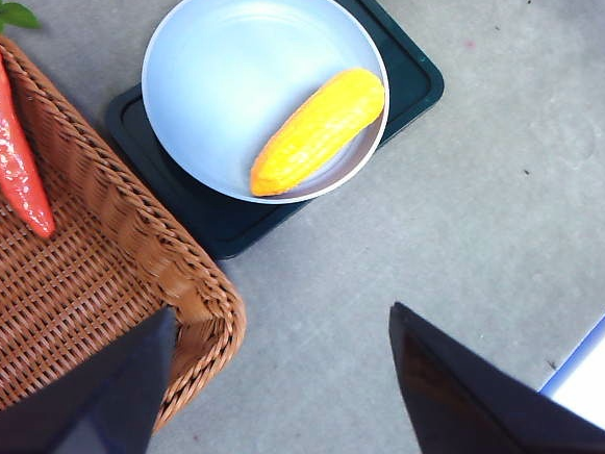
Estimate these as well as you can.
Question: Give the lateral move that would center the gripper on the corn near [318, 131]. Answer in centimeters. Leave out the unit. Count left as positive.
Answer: -2.5

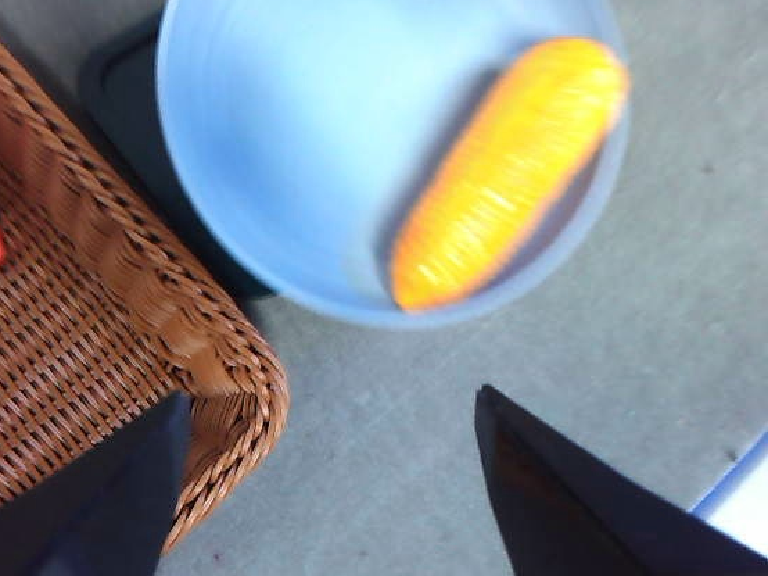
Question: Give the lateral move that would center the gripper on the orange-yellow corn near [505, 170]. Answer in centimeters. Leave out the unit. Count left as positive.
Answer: -7.4

